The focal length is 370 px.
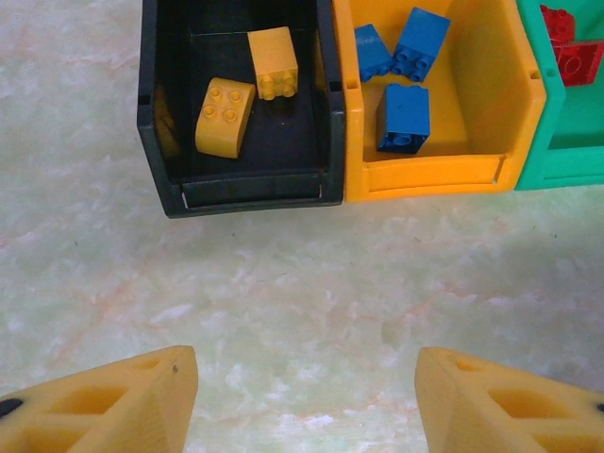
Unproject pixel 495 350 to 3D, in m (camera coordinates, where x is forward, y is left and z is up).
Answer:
(0.258, -0.136, -0.087)

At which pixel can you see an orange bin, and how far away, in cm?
[425, 180], 25.0 cm

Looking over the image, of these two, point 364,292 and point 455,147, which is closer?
point 364,292

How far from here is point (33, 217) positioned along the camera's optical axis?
10.82 inches

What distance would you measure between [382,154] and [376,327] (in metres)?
0.132

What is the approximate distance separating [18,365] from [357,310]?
0.768ft

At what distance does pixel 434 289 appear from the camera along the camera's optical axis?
268 millimetres

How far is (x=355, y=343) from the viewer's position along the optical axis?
0.845 feet

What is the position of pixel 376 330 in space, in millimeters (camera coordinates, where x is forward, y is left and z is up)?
(260, -52, -73)

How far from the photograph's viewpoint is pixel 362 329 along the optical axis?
0.853 feet

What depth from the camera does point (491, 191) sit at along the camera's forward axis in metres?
0.257

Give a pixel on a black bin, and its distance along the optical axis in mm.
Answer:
(240,194), 246 mm

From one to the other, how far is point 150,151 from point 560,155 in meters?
0.265

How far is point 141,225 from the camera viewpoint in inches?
10.84

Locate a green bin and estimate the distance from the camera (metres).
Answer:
[566,165], 0.251 metres

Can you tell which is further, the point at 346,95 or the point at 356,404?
the point at 356,404

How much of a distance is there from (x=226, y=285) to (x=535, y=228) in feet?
0.777

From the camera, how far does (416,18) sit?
0.287 m

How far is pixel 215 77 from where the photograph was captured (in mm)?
287

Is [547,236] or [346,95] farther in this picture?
[547,236]
